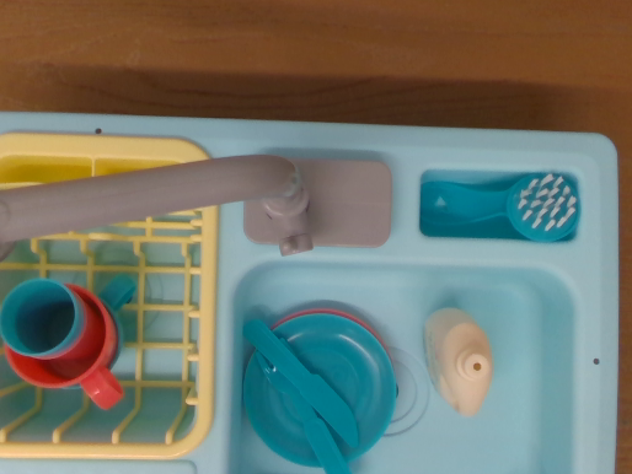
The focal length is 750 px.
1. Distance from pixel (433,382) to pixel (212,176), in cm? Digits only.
26.6
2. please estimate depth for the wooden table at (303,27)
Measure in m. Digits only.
0.540
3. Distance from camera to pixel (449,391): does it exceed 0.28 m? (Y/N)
Y
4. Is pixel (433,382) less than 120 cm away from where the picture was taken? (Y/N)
Y
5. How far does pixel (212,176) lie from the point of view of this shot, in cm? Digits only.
26.8
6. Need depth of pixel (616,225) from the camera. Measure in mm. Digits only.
446
